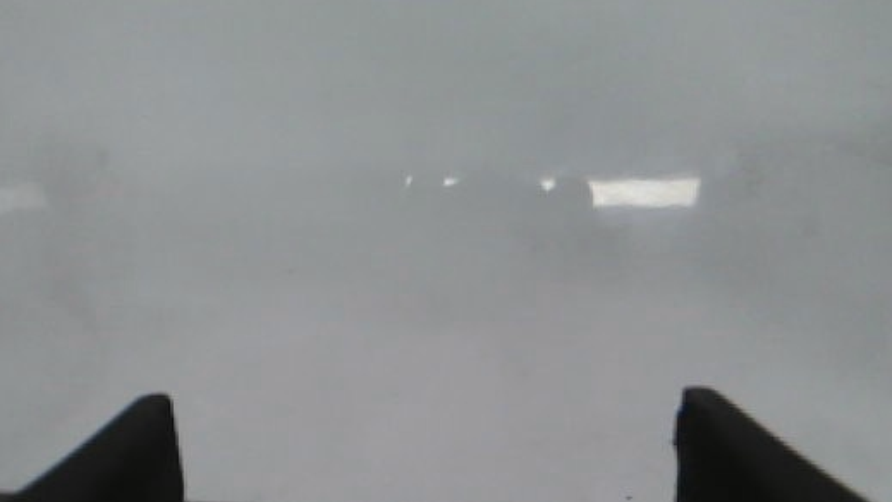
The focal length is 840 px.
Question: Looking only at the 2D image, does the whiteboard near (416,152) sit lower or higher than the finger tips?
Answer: Higher.

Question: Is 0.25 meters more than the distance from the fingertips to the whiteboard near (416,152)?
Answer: Yes.

